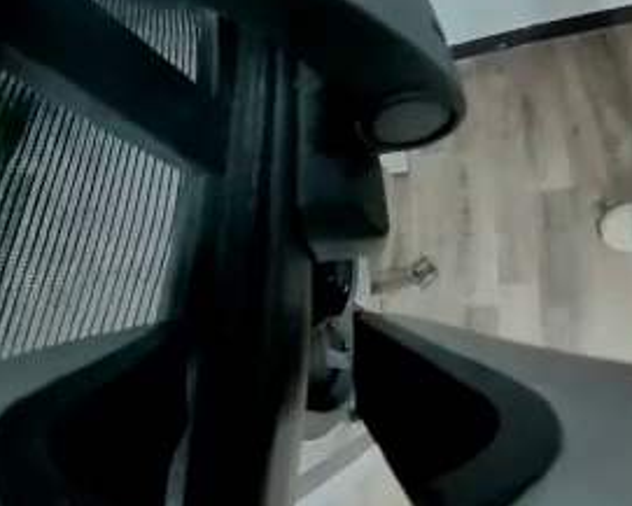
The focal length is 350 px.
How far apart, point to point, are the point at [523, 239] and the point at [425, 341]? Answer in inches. 40.2
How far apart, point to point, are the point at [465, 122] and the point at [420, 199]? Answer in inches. 11.5
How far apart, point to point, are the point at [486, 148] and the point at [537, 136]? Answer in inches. 6.2
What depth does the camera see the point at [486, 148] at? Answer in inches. 40.8
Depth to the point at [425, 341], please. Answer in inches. 4.1
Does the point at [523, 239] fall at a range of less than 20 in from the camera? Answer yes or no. No
